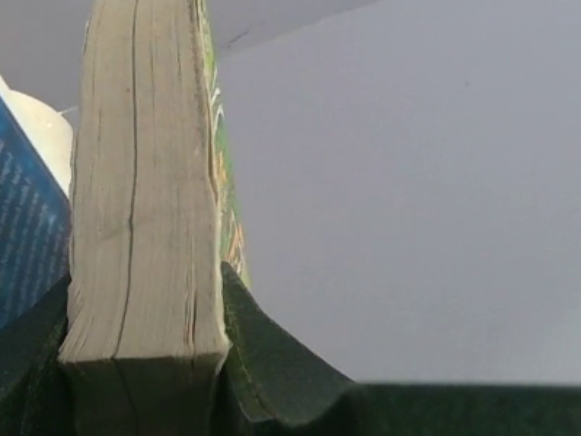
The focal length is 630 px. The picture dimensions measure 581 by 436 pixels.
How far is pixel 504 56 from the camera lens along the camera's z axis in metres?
0.693

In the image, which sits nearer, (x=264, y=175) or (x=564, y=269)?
(x=564, y=269)

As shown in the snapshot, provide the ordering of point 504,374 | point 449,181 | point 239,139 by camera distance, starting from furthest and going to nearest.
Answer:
point 239,139, point 449,181, point 504,374

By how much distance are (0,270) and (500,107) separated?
593 mm

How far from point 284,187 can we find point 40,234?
0.492m

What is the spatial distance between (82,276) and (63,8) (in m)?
0.573

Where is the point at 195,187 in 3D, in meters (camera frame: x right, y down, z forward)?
(-0.017, -0.005, 0.108)

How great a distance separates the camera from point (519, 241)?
2.152ft

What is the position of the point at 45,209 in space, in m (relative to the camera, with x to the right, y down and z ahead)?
(-0.097, -0.003, 0.238)

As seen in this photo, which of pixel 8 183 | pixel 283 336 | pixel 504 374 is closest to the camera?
pixel 283 336

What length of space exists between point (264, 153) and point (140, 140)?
610 millimetres

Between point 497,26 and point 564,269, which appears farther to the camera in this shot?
point 497,26

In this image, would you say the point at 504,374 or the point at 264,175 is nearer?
the point at 504,374

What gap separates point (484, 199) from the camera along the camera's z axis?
0.670 m

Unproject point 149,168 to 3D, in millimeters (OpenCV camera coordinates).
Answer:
(-25, -9, 109)

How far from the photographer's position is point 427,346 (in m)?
0.653

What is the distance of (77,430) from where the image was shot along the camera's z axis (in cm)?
9.8

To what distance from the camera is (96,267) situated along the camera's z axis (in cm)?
9.9

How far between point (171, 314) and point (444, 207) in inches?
23.81

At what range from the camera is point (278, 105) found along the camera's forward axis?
2.391 ft

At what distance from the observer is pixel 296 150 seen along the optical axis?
71.5cm

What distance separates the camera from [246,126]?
28.78 inches

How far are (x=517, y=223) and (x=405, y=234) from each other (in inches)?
4.09
